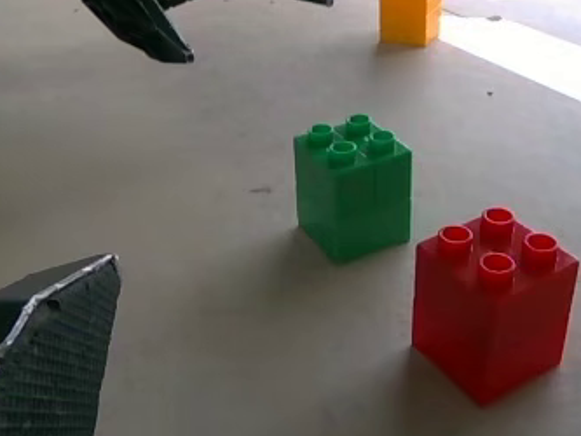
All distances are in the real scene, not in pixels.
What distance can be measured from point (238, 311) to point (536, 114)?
18.7cm

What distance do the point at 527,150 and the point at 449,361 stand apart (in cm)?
13.9

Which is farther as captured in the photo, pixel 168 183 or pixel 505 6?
pixel 505 6

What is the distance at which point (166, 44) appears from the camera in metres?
0.305

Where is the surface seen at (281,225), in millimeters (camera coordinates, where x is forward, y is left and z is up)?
(265, 3, -3)

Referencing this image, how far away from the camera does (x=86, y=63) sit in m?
0.422

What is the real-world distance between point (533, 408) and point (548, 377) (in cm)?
1.3

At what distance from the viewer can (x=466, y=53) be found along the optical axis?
0.402 metres

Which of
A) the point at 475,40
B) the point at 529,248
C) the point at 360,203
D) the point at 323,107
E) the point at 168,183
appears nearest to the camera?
the point at 529,248

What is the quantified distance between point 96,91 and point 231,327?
0.701 feet

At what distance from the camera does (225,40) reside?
1.459 ft

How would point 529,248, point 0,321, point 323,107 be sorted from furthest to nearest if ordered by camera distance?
point 323,107 → point 529,248 → point 0,321

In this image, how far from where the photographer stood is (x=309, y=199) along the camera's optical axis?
0.819ft

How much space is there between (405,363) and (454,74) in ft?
0.727

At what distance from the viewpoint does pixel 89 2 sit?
314 mm

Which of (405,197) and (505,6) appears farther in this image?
(505,6)

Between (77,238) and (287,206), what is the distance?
0.269 ft

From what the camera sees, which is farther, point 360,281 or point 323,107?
point 323,107

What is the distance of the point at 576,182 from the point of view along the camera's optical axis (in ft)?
0.898

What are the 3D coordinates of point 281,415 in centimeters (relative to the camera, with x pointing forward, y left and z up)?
(18.8, 0.2, -5.3)

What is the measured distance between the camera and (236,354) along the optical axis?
8.21 inches

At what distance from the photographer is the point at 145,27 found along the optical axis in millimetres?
298

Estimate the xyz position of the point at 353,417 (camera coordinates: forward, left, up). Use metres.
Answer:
(0.185, -0.017, -0.053)
